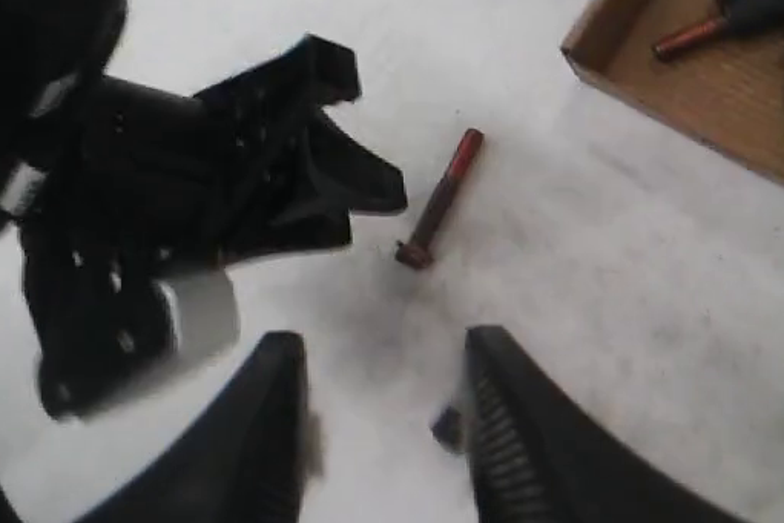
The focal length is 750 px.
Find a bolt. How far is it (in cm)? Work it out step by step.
Pixel: (441, 200)
Edges: (409, 265), (468, 129)
Span in pixels = √((468 - 409)² + (265 - 129)²) = 148 px
True span ≈ 7.2 cm
Distance from the camera = focal length · true span / span in pixels = 750 · 7.2 / 148 = 36.5 cm
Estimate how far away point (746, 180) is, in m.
0.317
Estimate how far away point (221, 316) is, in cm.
22.9
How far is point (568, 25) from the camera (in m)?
0.364
